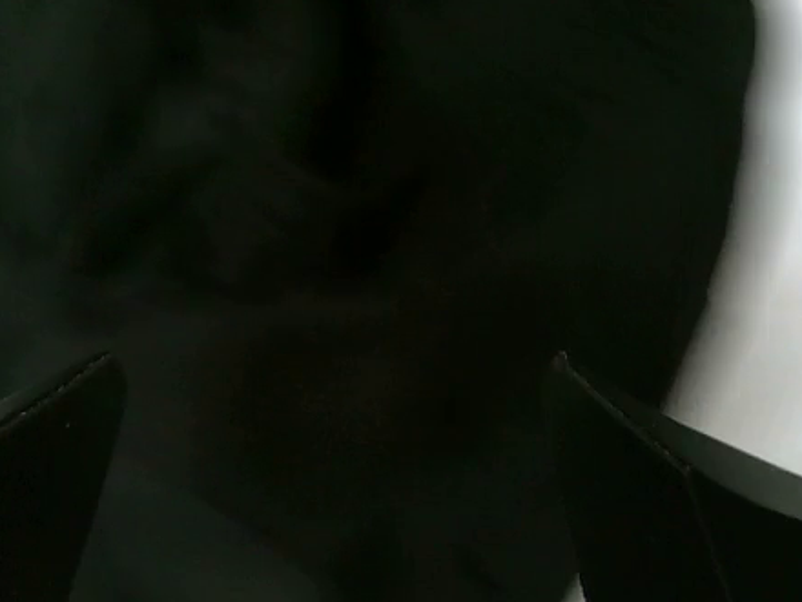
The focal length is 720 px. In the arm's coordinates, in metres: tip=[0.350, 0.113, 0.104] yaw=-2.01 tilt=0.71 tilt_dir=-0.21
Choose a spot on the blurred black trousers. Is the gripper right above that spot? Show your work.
Blurred black trousers: at (325, 300)
Where the gripper would land: (384, 302)
Gap right in the image ~ -0.017 m
Gap up in the image ~ 0.001 m
Image right, in the arm's axes = (cos(yaw), sin(yaw)) = (cos(-2.01), sin(-2.01)) = (-0.425, -0.905)
Image up, in the arm's axes = (-sin(yaw), cos(yaw)) = (0.905, -0.425)
Move = gap right * image right + gap up * image up = -0.017 * (-0.425, -0.905) + 0.001 * (0.905, -0.425) = (0.008, 0.015) m
Goal = tip + move = (0.350, 0.113) + (0.008, 0.015) = (0.358, 0.128) m
Length of the move = sqrt(0.008**2 + 0.015**2) = 0.017 m
Lined up (within 0.02 m)? 0.017 < 0.02, so yes
